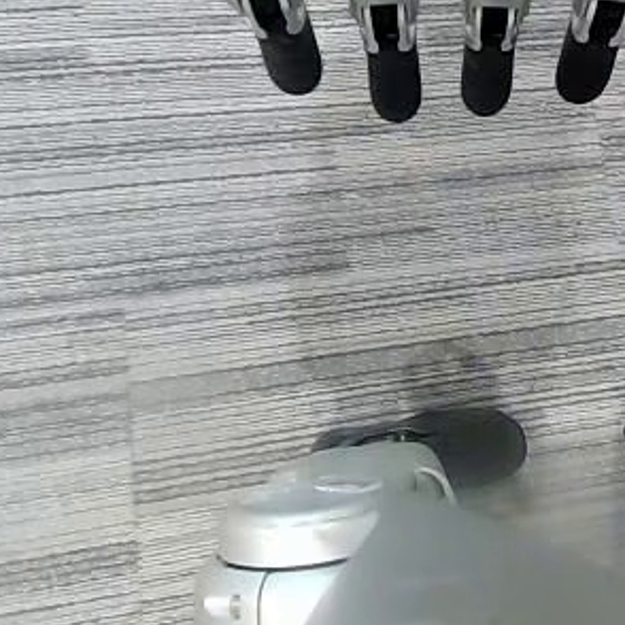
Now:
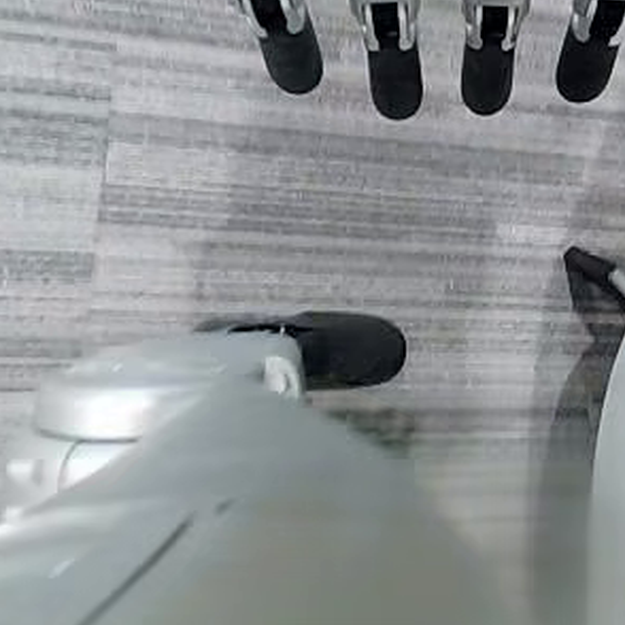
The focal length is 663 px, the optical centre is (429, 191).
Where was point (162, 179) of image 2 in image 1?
[196, 439]
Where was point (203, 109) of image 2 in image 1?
[224, 356]
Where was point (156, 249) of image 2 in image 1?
[202, 515]
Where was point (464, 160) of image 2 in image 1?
[500, 347]
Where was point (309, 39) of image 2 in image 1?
on the gripper
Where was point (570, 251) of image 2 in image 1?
out of view
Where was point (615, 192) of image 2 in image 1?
out of view
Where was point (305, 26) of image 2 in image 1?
on the gripper
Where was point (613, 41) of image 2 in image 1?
on the gripper
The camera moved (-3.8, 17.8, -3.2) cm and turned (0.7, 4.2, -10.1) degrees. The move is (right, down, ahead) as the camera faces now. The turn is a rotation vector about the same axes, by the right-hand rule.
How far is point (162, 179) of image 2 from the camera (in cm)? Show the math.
Same point in image 1: (196, 439)
Lens distortion: small
Without the rotation = (196, 439) rotated by (-0.7, -4.2, 10.1) degrees = (96, 405)
Disparity in y = 405 - 179 = 226 px
Pixels from centre = 405 - 191 = 214 px
Depth = (focal length * move down - pixels from centre * move ahead) / disparity = (663 * 17.8 - 214 * (-3.2)) / 226 = (11801.4 - (-684.8)) / 226 = 12486.2 / 226 = 55.2 cm
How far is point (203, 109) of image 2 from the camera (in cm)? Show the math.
Same point in image 1: (224, 356)
Lens distortion: small
Without the rotation = (224, 356) rotated by (-0.7, -4.2, 10.1) degrees = (141, 325)
Disparity in y = 325 - 109 = 216 px
Pixels from centre = 325 - 191 = 134 px
Depth = (focal length * move down - pixels from centre * move ahead) / disparity = (663 * 17.8 - 134 * (-3.2)) / 216 = (11801.4 - (-428.8)) / 216 = 12230.2 / 216 = 56.6 cm
